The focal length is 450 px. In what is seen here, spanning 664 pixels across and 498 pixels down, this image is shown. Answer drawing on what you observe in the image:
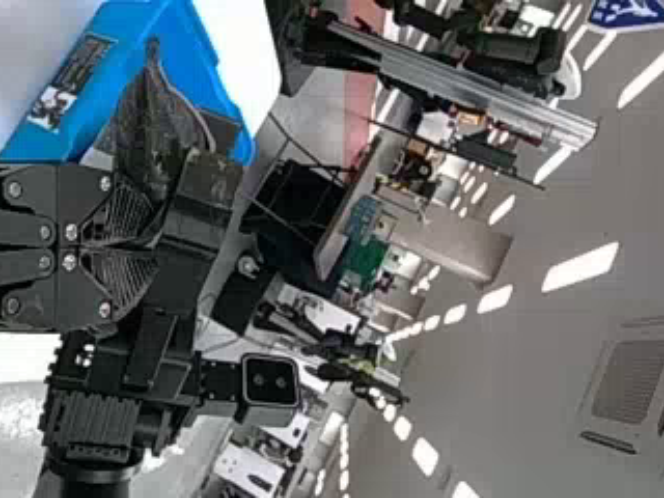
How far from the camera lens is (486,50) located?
1651 millimetres

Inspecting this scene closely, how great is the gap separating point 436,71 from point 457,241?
571.5cm

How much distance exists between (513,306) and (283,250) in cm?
356.9

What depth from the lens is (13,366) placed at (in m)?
0.47

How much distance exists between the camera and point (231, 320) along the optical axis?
3.29 m

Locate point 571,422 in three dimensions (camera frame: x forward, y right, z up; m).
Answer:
(3.248, 1.672, -1.217)

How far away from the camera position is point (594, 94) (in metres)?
6.37

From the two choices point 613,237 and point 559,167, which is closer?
point 613,237

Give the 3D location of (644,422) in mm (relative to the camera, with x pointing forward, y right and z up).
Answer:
(2552, 1696, -947)

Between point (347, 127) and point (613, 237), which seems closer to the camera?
point (613, 237)

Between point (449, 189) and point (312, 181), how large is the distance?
6.73m

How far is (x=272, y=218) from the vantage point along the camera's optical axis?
2958 millimetres

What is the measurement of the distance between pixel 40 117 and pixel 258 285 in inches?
120.15

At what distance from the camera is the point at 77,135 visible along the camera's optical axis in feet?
1.09

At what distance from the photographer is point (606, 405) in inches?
115.14

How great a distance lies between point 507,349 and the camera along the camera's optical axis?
5011 mm

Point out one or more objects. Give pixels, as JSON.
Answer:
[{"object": "black packet", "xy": [146, 129]}]

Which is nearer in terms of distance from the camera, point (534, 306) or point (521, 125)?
point (521, 125)
